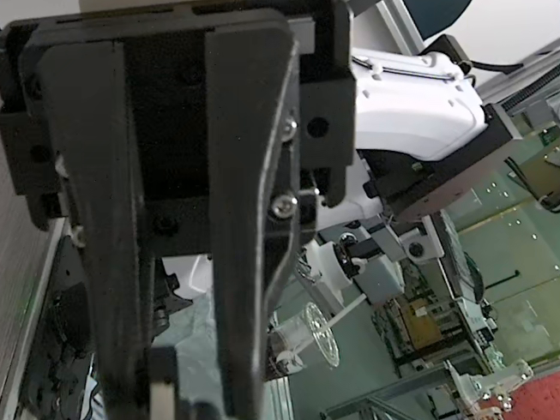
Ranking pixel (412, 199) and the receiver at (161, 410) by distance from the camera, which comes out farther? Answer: Pixel (412, 199)
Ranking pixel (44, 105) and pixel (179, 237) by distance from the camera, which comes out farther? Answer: Pixel (179, 237)
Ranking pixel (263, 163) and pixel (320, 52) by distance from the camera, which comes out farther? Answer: Pixel (320, 52)
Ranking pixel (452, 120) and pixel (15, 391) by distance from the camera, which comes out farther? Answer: Pixel (15, 391)
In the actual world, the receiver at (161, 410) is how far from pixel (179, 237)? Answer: Approx. 2.8 inches
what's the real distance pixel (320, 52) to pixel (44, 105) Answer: Approx. 3.0 inches
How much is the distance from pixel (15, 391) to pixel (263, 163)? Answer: Approx. 18.8 inches
